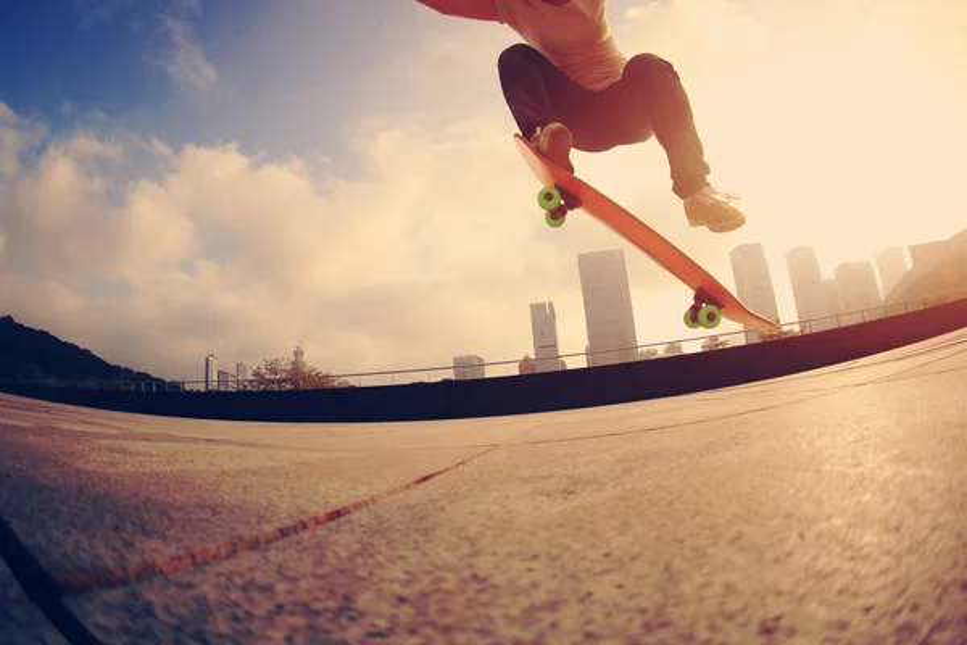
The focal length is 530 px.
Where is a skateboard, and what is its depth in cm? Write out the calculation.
Location: (640, 237)
Endpoints: (514, 141), (776, 328)
Size in the image = √((776 - 514)² + (328 - 141)²) = 322 px
Actual size ≈ 76.0 cm
Distance from the camera = focal length · actual size / size in the image = 530 · 76.0 / 322 = 125.1 cm
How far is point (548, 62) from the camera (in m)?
1.174
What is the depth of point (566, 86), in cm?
119.9
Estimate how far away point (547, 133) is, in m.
1.114
